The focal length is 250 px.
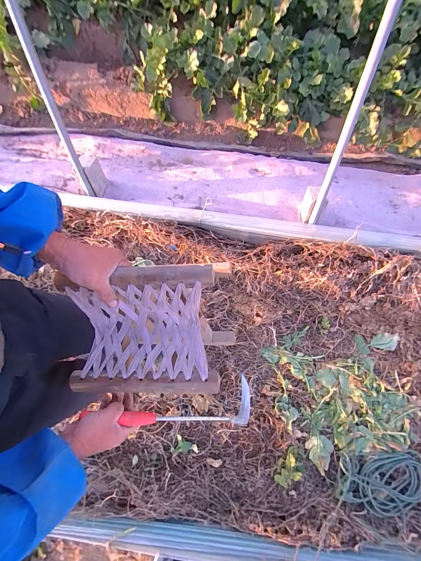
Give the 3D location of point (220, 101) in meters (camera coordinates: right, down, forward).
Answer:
(0.066, -0.975, 1.432)

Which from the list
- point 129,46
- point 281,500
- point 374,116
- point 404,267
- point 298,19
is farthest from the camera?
point 129,46

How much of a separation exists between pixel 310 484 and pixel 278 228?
111.0 centimetres

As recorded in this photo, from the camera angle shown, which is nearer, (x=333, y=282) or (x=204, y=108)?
(x=333, y=282)

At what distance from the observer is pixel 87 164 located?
1162 mm

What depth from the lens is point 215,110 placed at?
1474mm

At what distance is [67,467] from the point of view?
37.2 cm

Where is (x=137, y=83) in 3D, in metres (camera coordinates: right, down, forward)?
(-0.400, -1.106, 1.518)

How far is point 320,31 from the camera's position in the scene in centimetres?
138.3

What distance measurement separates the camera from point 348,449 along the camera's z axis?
0.981 metres

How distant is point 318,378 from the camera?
3.570ft

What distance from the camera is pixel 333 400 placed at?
105.9cm

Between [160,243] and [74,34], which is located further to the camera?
[74,34]

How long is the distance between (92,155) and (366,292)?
1563 millimetres

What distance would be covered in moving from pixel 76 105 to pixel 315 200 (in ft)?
4.997

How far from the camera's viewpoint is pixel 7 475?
0.346m

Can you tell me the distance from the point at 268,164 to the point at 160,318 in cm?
118.0

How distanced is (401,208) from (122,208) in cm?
135.4

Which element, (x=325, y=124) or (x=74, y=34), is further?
(x=74, y=34)

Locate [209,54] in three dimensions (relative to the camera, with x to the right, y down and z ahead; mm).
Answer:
(3, -1156, 1358)

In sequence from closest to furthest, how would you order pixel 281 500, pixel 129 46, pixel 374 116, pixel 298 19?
pixel 281 500 → pixel 374 116 → pixel 298 19 → pixel 129 46

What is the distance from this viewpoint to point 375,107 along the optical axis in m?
1.287

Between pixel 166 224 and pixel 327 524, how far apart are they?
136.1cm
